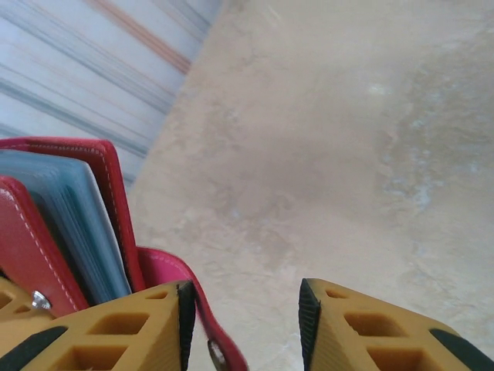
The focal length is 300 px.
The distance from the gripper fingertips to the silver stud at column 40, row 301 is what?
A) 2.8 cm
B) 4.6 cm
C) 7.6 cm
C) 7.6 cm
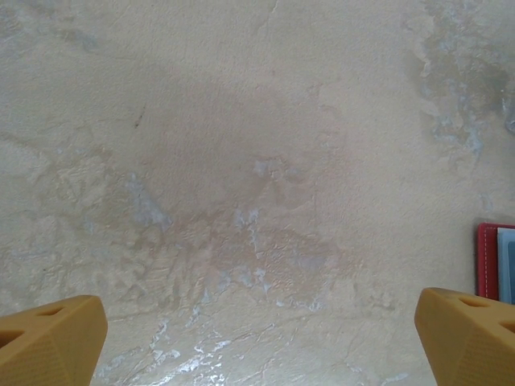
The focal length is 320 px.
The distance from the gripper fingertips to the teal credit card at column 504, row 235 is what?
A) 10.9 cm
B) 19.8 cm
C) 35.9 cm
B) 19.8 cm
